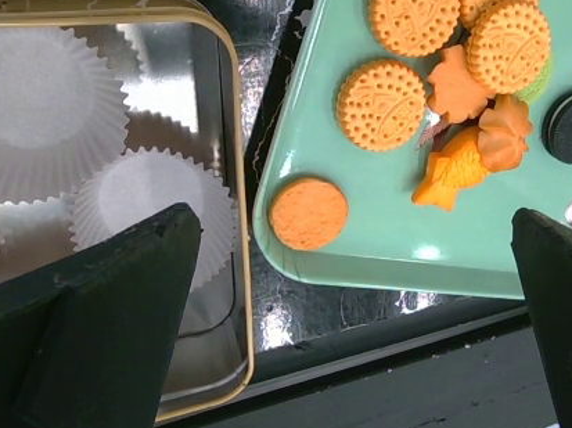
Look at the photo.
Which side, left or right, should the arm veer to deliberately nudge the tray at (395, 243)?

right

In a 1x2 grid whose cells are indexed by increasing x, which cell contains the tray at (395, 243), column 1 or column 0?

column 1

